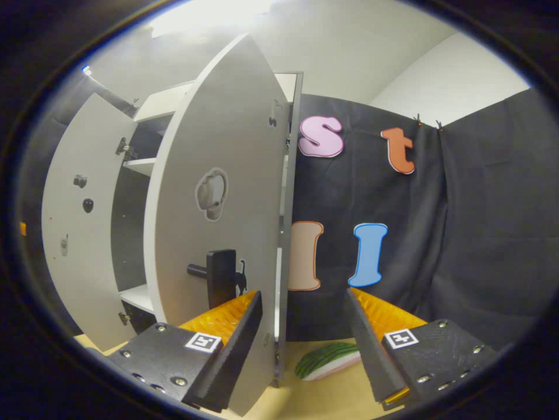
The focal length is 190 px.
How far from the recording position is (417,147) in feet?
2.33

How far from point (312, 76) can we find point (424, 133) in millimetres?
1497

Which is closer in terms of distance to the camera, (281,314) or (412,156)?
(281,314)

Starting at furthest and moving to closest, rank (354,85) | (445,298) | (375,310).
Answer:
(354,85) > (445,298) > (375,310)

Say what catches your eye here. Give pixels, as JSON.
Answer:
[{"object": "watermelon slice", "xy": [328, 360]}]

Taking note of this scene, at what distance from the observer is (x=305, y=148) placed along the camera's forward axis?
28.55 inches

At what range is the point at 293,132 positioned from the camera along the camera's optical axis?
0.36 metres

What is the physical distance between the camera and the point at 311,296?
0.69 metres

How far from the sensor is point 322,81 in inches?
62.84

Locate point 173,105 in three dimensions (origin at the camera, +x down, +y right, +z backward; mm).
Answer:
(-335, -315, -392)

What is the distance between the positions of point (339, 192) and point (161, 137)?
736 millimetres

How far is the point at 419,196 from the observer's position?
68.9cm

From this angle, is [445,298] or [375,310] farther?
[445,298]

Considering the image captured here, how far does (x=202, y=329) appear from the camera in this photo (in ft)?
0.26

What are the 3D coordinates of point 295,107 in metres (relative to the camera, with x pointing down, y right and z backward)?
(-0.267, 0.030, -0.370)

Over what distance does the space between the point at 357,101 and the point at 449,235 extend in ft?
6.97

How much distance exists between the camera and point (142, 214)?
0.52 meters

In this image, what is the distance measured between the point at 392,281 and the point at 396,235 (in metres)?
0.24
